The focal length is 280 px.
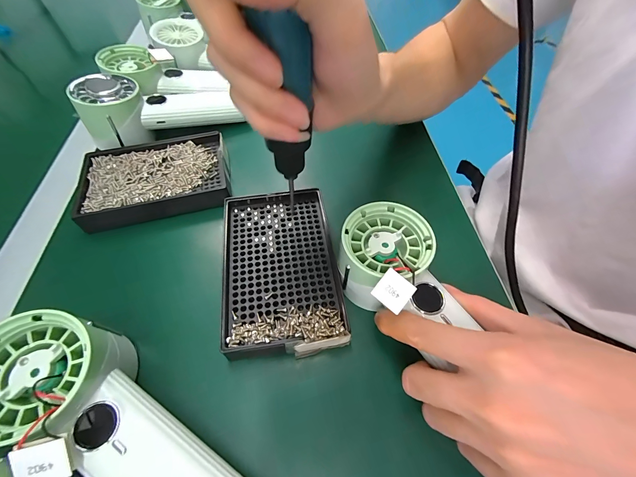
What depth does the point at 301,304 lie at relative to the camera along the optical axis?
217 millimetres

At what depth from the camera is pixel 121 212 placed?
25.8cm

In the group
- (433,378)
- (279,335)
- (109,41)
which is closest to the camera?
(433,378)

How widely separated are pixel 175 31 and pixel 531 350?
0.494 m

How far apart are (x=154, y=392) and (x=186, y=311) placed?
0.202 ft

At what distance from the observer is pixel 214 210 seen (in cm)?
28.8

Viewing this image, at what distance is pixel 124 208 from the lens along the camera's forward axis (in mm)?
257

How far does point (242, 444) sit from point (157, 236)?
189 millimetres

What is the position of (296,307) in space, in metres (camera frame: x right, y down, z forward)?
(-0.016, 0.052, 0.215)

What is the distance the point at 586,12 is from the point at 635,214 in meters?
0.142

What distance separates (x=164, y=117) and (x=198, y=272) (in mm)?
190

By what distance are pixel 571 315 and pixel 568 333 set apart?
0.563 feet

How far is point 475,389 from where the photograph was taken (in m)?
0.135

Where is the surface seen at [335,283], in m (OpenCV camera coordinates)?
(0.014, 0.036, 0.228)

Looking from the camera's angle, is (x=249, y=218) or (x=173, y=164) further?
(x=173, y=164)

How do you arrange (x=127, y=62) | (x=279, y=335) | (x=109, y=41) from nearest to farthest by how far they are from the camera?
(x=279, y=335)
(x=127, y=62)
(x=109, y=41)

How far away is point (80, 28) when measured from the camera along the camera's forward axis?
1.113 metres

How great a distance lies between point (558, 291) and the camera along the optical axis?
0.273 meters

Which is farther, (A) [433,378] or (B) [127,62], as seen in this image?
(B) [127,62]

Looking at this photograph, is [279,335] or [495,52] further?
[495,52]

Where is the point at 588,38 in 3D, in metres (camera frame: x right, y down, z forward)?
(0.177, -0.131, 0.187)

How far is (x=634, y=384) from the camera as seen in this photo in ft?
0.385

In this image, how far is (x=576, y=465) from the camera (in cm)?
11.4
